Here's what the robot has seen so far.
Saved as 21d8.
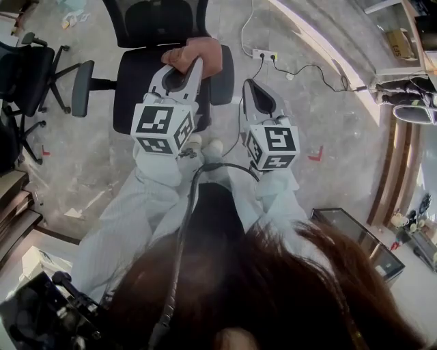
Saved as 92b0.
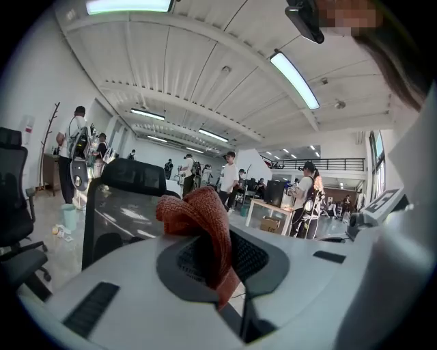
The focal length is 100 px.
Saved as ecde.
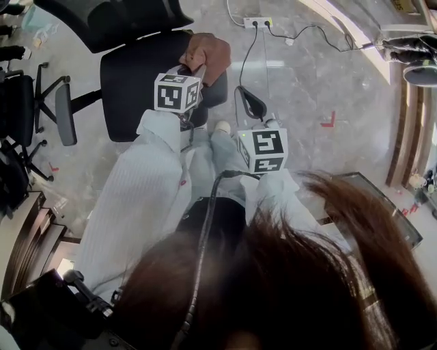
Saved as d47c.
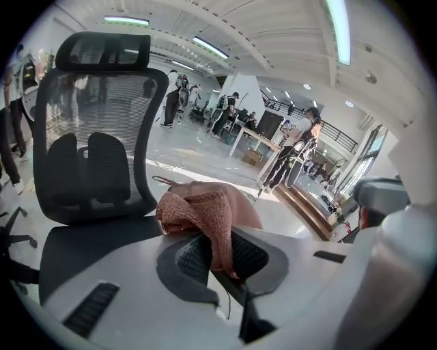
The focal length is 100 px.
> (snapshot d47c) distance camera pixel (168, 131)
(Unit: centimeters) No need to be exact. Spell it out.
two hundred thirty-seven centimetres
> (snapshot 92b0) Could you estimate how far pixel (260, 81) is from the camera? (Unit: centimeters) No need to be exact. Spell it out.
one hundred forty-seven centimetres
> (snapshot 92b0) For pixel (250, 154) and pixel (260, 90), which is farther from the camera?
pixel (250, 154)
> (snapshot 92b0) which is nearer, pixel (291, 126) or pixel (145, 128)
pixel (291, 126)
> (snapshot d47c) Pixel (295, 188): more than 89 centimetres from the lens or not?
yes
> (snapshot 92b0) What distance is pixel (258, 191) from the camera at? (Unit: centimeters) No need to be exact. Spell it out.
four hundred ninety-two centimetres
